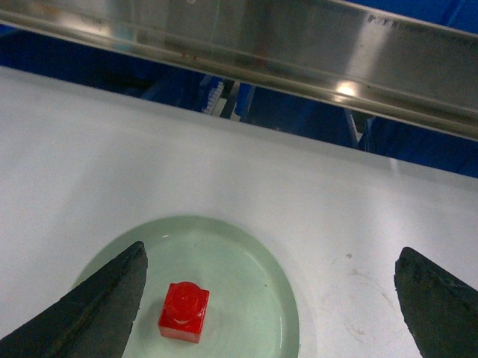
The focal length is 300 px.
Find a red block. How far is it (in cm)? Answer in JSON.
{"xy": [181, 318], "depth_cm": 20.3}
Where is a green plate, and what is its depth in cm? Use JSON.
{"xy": [251, 321], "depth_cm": 25.3}
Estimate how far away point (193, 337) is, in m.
0.221
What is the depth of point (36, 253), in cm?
26.3
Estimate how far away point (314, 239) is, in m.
0.320
